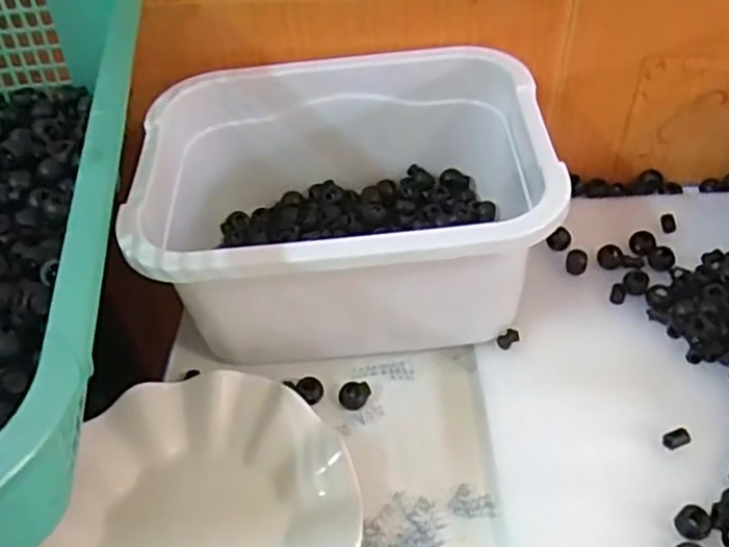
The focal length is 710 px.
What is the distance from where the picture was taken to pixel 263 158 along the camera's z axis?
21.38 inches

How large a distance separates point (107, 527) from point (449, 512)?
0.631ft

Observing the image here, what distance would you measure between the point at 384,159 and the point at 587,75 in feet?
0.524

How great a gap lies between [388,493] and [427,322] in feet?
0.363

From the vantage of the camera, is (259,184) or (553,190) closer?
(553,190)

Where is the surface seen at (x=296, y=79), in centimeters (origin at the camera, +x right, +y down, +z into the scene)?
(-4.7, -13.4, 49.3)

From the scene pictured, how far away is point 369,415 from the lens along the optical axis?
1.465 feet

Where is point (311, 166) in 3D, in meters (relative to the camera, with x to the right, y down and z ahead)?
(-0.041, -0.082, 0.552)

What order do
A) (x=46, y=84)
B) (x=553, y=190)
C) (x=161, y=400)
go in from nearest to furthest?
(x=553, y=190) < (x=161, y=400) < (x=46, y=84)

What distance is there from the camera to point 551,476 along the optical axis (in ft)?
1.335

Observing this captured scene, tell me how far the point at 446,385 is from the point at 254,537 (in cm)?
15.0

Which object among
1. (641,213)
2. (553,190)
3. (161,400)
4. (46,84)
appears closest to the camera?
(553,190)

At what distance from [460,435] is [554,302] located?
0.116 metres

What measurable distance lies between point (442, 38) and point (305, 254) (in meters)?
0.211

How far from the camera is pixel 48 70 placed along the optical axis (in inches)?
19.23

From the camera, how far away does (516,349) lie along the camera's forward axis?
46.3cm

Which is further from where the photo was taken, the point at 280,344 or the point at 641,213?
the point at 641,213

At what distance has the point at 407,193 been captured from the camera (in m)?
0.547

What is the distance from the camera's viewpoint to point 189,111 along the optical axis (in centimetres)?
48.1

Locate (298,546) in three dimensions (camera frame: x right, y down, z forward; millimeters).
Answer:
(-36, 149, 389)

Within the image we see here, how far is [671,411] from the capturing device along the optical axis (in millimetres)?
429

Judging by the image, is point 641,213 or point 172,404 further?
point 641,213

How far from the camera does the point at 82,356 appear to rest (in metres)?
0.240
